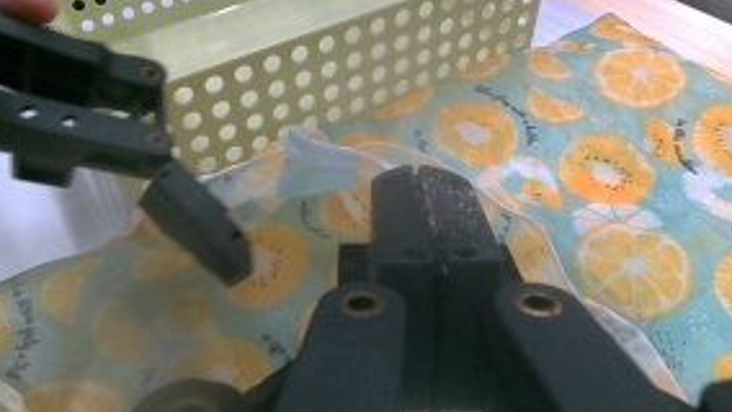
How far from point (x=454, y=377) is point (x=179, y=307)? In cm, please. Just the number.

18.1

Does point (x=179, y=307) appear closer to the camera than point (x=9, y=209) in this picture?

Yes

What's the distance from my viewpoint to point (x=117, y=323)? In cm, please. Just the number.

23.5

